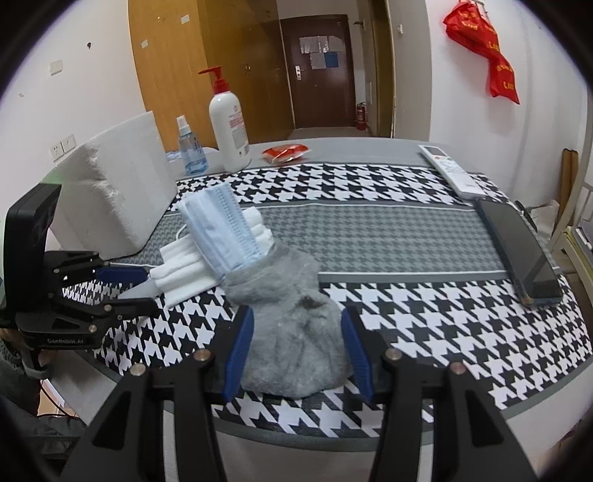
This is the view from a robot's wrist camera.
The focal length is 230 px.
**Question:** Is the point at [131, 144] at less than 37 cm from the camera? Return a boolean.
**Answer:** true

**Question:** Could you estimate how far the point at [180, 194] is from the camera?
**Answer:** Roughly 35 cm.

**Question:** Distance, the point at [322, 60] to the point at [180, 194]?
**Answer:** It comes to 366 cm.

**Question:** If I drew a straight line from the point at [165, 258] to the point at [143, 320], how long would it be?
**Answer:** It comes to 6 cm.

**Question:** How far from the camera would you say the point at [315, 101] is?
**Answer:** The camera is 309 cm from the point at [315, 101].

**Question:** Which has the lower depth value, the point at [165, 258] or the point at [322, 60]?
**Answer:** It's the point at [165, 258].

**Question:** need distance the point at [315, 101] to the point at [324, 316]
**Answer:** Around 387 cm, point to point.

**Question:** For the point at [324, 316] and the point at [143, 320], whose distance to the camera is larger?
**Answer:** The point at [143, 320] is the more distant one.

